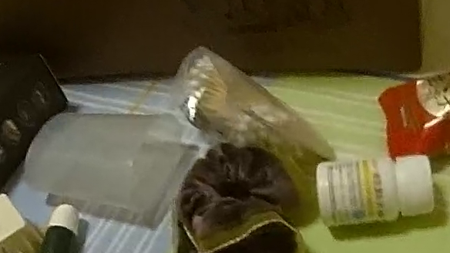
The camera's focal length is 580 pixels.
A tight bounding box around the white pill bottle at pixel (358, 192) must grow to also include the red snack packet at pixel (448, 112). Which side edge has to be pushed outward, the right or left one?
1. left 2. right

2. right

Suppose the photo fades out column by column, beginning on the left. Is the white pill bottle at pixel (358, 192) gone before the middle of the picture?
1. no 2. yes

1. no

With the camera turning leftward, would whatever is at the centre of the current view leave the shot later or earlier than the red snack packet at pixel (448, 112)?
1. earlier 2. later

2. later

